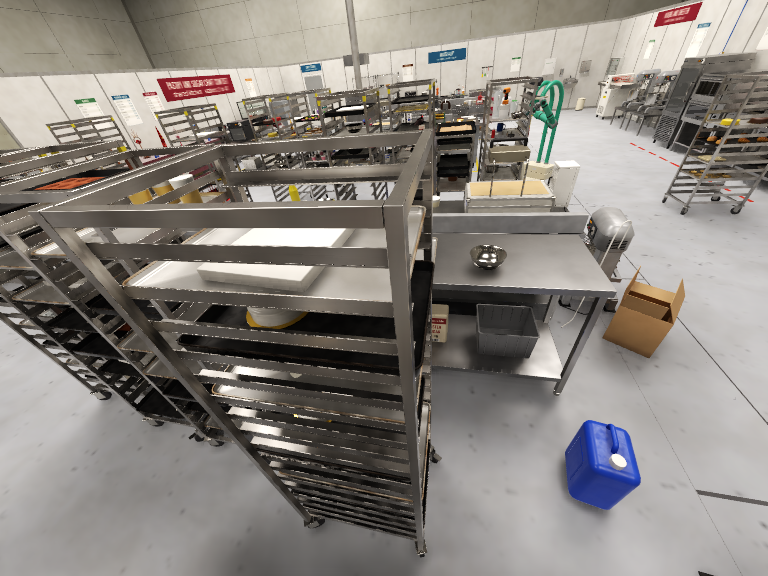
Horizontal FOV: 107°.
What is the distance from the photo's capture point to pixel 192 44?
15696 mm

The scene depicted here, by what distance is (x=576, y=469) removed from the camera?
4.792 feet

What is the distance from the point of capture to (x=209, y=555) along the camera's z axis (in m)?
1.492

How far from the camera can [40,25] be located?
39.789 feet

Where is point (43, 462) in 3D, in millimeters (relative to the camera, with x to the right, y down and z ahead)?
(-2360, 1210, 1974)

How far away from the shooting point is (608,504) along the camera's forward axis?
4.639 feet

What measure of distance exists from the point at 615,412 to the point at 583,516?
726mm

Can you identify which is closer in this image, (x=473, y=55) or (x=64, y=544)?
(x=64, y=544)

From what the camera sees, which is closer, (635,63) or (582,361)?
(582,361)

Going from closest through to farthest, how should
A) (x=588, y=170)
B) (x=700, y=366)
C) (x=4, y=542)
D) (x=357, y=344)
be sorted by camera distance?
(x=357, y=344), (x=4, y=542), (x=700, y=366), (x=588, y=170)

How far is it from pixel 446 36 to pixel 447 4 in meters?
1.080

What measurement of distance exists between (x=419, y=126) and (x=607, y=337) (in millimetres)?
2884

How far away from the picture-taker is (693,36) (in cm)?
642.6

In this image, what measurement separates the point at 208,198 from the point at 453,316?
192.1cm

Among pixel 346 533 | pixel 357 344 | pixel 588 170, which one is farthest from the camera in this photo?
pixel 588 170

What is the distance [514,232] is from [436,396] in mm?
1340

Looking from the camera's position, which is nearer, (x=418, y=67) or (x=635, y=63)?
(x=635, y=63)

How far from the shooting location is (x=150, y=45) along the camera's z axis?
52.965ft

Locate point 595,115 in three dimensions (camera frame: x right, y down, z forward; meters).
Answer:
(7.170, -5.848, 9.654)

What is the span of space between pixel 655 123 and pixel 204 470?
1132.2 cm

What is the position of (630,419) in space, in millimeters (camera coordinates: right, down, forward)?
(1578, 842, 1823)

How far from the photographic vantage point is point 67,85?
558.6 cm

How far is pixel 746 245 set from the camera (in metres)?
3.146
